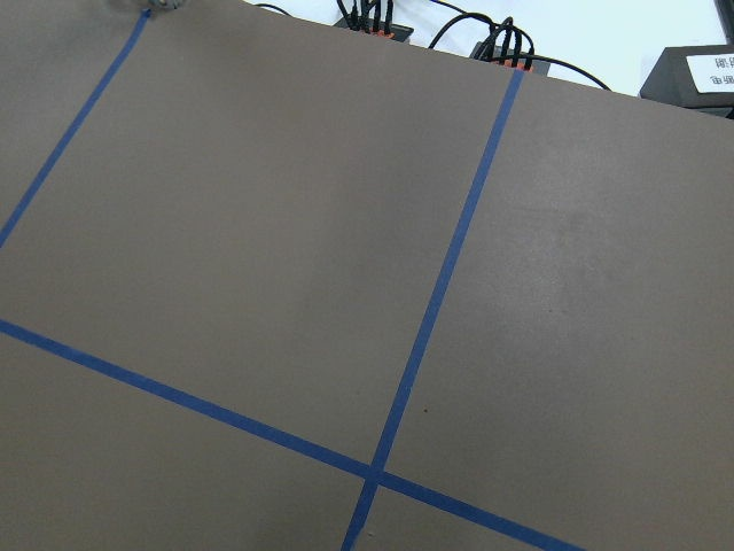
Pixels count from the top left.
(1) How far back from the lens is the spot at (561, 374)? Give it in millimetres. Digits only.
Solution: 409
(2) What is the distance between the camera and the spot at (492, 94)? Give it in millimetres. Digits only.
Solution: 511
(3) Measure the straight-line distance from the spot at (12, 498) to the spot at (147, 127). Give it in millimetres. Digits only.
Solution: 343
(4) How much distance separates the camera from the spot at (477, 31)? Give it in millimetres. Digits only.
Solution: 658
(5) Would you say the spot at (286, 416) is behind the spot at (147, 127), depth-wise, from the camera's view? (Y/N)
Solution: N
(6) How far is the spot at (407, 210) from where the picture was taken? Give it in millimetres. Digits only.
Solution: 471
